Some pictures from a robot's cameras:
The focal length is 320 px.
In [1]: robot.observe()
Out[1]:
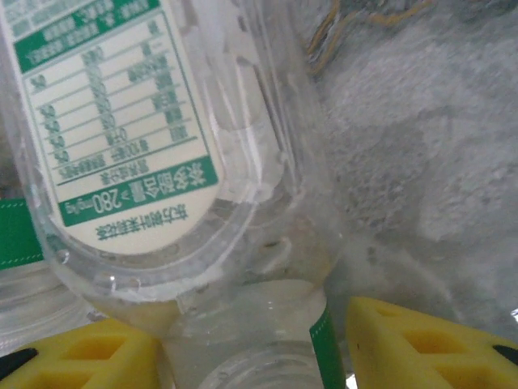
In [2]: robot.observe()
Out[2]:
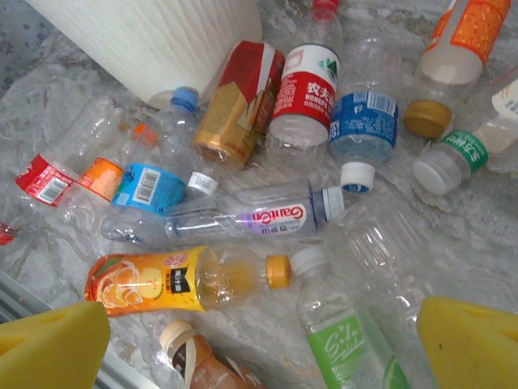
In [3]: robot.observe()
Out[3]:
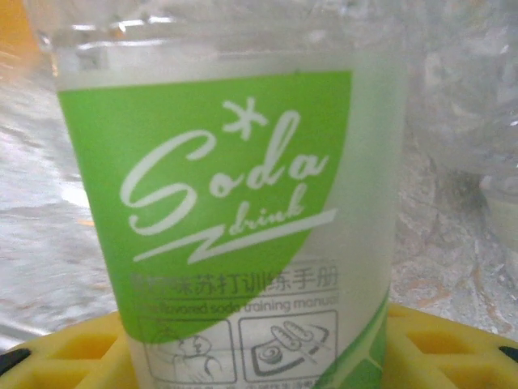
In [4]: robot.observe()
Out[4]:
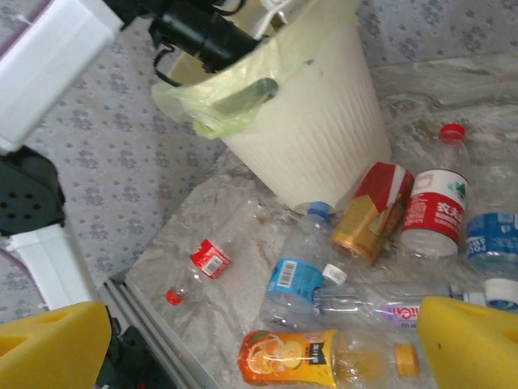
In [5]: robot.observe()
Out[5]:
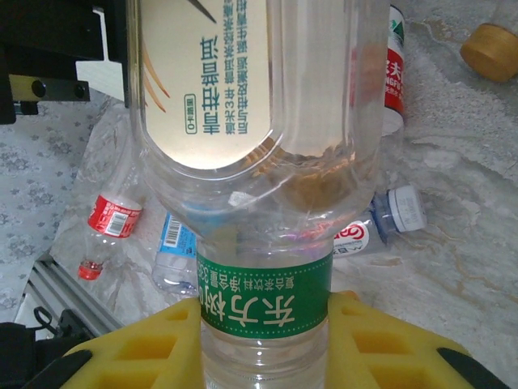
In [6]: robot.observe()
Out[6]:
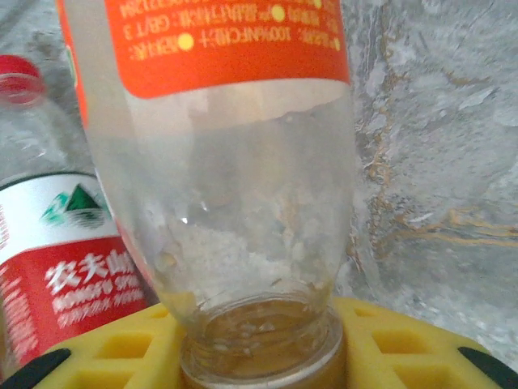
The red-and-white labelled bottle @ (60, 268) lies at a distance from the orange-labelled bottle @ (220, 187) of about 13.9 centimetres.
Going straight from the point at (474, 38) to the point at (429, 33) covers 1.9 centimetres.
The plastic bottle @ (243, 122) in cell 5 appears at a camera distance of 5.7 centimetres.
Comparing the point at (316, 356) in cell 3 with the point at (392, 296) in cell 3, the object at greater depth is the point at (392, 296) in cell 3.
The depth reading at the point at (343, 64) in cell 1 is 9.2 centimetres.
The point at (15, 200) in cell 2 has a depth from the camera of 47.2 centimetres.
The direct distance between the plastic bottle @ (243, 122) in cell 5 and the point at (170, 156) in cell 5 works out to 1.8 centimetres.
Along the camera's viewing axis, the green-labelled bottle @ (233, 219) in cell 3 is 5.1 centimetres out.
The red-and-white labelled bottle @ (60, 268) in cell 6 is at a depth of 15.2 centimetres.
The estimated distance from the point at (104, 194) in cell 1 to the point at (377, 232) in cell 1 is 7.3 centimetres.
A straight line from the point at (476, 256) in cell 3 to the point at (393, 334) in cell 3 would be 8.8 centimetres long.
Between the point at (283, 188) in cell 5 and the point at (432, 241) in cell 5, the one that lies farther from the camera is the point at (432, 241) in cell 5.
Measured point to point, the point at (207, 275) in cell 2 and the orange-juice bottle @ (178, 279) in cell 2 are 2.7 centimetres apart.
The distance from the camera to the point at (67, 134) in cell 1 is 6.4 centimetres.
